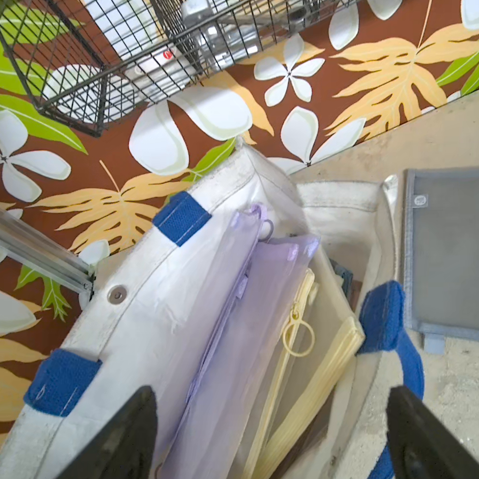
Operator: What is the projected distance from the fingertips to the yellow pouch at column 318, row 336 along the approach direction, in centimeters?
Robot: 10.2 centimeters
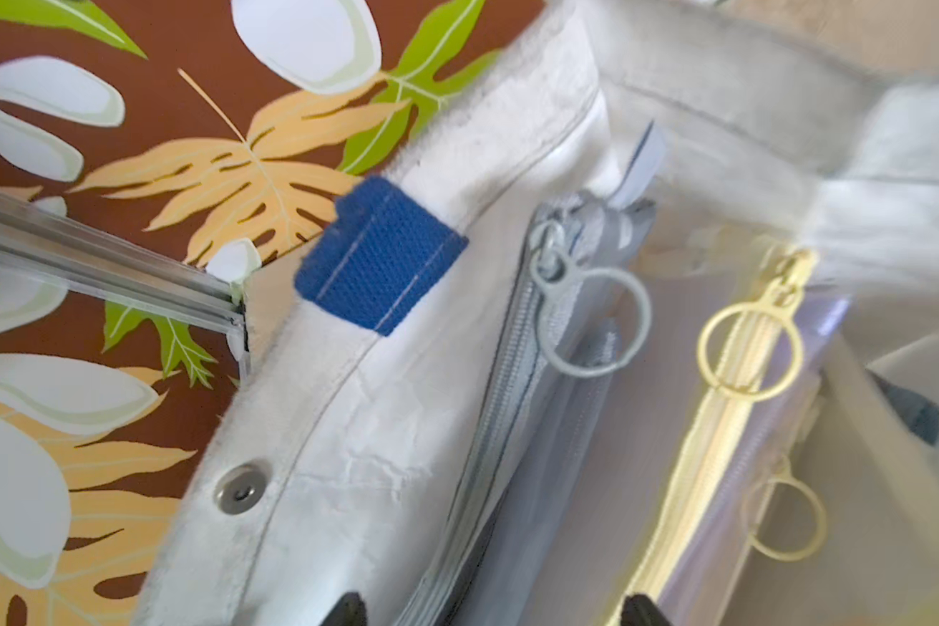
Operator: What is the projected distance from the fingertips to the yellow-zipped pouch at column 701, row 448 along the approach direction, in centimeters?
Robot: 4.2 centimeters
